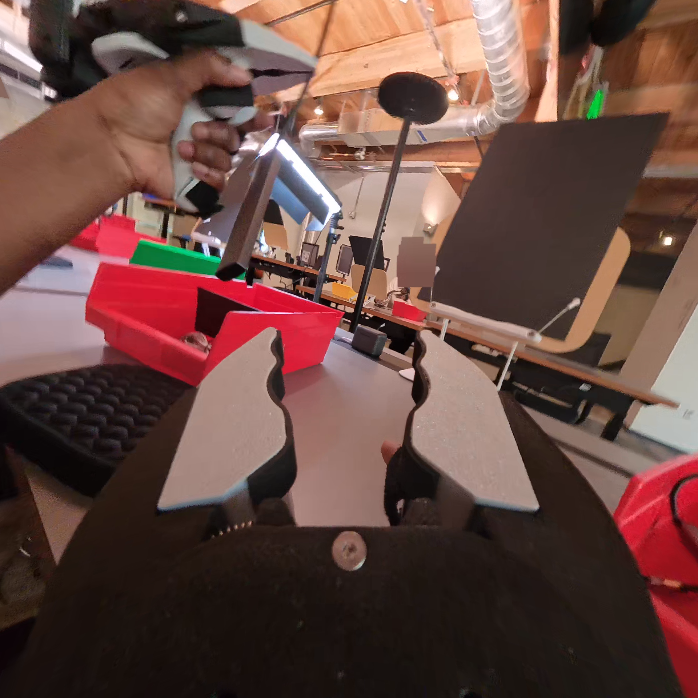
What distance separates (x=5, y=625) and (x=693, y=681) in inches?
13.38

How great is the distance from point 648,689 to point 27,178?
31.2 cm

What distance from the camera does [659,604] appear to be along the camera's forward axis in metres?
0.151

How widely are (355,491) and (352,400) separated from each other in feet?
0.610

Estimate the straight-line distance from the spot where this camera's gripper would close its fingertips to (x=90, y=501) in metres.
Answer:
0.185

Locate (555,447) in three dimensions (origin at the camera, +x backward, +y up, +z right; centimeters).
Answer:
(-7.3, -2.5, 5.2)

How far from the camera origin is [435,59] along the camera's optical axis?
2.911m

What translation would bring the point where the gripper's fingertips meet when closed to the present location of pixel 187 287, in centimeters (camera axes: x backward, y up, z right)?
(-31.7, 8.9, -25.5)

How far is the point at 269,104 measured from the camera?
4416mm

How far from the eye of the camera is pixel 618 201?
507mm

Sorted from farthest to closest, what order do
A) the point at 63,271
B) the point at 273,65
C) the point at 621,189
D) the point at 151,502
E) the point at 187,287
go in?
the point at 63,271, the point at 621,189, the point at 187,287, the point at 273,65, the point at 151,502

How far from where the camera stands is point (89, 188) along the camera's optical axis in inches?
7.64

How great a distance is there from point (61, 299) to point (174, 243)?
5087 mm

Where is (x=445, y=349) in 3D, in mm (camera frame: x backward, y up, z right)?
(-111, 0, 37)

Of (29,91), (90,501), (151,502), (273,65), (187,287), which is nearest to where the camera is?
(151,502)

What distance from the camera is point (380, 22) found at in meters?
3.043

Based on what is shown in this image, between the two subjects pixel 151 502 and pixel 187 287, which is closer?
pixel 151 502

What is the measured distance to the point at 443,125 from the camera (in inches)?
124.43

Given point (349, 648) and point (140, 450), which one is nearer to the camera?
point (349, 648)

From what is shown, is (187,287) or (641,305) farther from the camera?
(641,305)

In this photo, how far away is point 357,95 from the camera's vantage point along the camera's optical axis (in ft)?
12.859

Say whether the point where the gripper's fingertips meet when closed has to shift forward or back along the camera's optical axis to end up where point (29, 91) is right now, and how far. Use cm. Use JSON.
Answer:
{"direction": "forward", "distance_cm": 458.1}

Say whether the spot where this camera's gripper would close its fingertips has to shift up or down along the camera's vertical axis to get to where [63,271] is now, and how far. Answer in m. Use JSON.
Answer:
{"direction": "up", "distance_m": 0.166}

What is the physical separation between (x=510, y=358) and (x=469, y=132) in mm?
3562

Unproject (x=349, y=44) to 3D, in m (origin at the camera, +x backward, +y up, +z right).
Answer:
(-3.423, 3.559, 0.011)

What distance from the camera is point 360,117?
3.684m

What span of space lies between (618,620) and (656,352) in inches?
207.03
